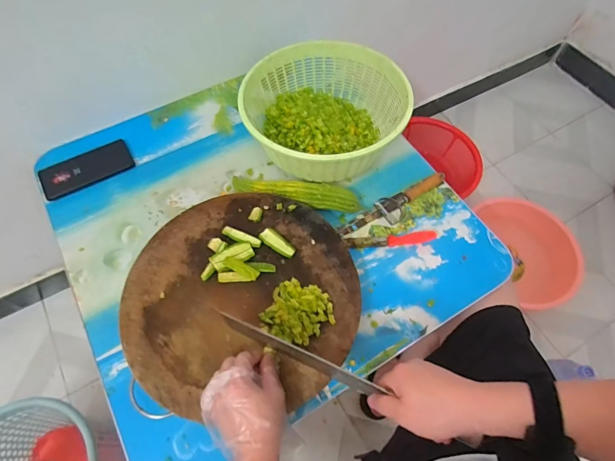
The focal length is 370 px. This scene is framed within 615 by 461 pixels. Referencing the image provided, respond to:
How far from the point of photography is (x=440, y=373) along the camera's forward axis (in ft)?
1.25

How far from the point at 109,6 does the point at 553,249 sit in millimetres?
1204

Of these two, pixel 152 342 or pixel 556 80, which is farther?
pixel 556 80

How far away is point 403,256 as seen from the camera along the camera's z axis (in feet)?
2.07

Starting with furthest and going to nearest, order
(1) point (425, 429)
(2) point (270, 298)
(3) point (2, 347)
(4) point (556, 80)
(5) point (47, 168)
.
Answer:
(4) point (556, 80) → (3) point (2, 347) → (5) point (47, 168) → (2) point (270, 298) → (1) point (425, 429)

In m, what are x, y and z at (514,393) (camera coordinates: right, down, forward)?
(0.188, 0.148, 0.336)

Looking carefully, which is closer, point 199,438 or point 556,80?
point 199,438

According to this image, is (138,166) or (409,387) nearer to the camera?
(409,387)

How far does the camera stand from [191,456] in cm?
49.3

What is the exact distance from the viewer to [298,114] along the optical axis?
2.285 feet

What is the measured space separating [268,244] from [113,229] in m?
0.29

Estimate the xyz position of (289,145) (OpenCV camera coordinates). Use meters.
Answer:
(-0.032, -0.155, 0.674)

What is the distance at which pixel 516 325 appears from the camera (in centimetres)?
58.1

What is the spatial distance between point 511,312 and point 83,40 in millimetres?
901

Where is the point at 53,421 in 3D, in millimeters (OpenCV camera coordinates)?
(-550, 412, 801)

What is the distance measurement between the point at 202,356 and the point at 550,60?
161.6cm

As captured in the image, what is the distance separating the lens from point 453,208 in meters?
0.67

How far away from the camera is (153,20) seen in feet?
2.41

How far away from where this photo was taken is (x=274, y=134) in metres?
0.70

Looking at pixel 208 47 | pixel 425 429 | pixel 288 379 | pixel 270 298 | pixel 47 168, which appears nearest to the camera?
pixel 425 429

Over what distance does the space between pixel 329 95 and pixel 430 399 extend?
0.60 metres

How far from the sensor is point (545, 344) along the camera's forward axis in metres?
1.02

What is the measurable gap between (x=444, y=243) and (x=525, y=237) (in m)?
0.57
